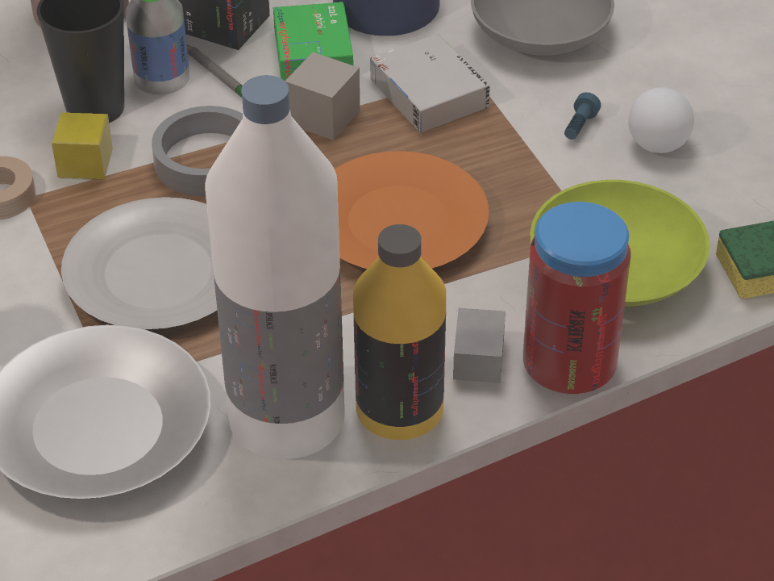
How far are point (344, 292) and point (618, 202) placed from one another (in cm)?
24.4

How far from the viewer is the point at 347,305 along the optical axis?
1.44 meters

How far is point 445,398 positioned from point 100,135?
1.290 feet

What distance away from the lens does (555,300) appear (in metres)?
1.30

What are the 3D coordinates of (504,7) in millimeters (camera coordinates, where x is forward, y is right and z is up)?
(1716, 112, 269)

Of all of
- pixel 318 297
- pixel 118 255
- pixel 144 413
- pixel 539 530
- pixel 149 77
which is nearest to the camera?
pixel 318 297

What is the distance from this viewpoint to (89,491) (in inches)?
50.57

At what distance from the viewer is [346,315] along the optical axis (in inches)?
56.51

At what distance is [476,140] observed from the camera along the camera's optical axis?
5.207 ft

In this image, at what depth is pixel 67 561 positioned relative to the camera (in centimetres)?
126.4

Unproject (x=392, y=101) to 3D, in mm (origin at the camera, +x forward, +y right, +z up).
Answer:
(1623, 5, 171)

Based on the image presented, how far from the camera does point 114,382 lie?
1.38m

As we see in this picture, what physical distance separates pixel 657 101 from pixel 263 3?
1.306 feet

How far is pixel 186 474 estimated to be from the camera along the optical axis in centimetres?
131.9

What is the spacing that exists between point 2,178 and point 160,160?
0.14m

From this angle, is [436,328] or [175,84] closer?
[436,328]

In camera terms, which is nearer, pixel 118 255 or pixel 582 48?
pixel 118 255
